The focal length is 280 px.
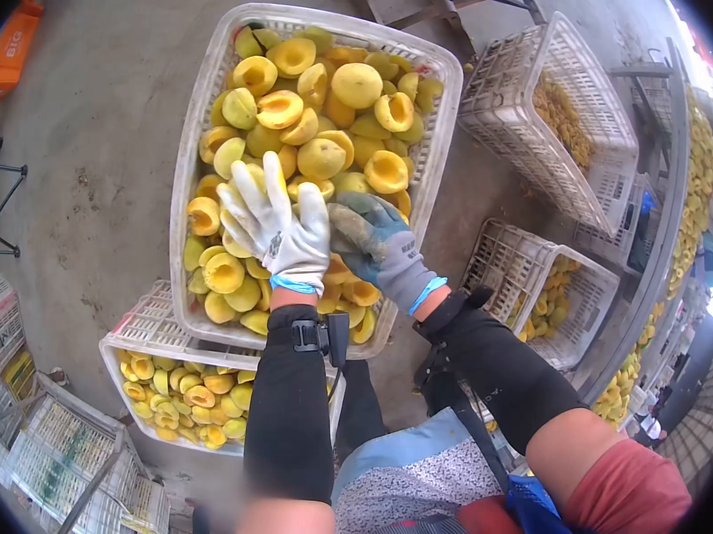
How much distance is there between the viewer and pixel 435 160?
359mm

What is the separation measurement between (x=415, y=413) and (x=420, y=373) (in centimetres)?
24.2

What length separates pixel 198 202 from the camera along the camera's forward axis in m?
0.334

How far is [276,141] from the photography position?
32.6cm

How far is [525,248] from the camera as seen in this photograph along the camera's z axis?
1.832 ft

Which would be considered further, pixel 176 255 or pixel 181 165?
pixel 176 255

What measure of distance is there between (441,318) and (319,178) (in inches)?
9.32

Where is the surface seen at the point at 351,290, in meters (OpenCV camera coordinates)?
(-0.008, 0.037, 0.432)

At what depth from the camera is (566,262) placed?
735 millimetres

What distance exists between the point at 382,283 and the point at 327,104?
0.265m

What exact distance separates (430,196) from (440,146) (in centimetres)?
7.6

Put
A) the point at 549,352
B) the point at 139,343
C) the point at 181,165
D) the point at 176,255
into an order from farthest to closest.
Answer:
1. the point at 549,352
2. the point at 139,343
3. the point at 176,255
4. the point at 181,165

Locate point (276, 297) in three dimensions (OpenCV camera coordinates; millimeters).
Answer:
(-98, 38, 328)

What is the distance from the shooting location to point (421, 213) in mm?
385

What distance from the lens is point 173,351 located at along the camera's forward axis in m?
0.387

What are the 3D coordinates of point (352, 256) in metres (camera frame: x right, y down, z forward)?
(-0.005, -0.013, 0.346)

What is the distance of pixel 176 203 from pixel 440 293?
370 millimetres

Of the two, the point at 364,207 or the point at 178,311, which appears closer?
the point at 364,207

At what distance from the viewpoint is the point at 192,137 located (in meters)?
0.284

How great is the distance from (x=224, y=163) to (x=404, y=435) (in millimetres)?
552

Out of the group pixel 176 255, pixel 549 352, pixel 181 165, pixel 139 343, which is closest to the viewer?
pixel 181 165

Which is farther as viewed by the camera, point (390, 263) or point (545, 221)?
point (545, 221)

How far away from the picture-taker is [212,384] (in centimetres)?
42.6
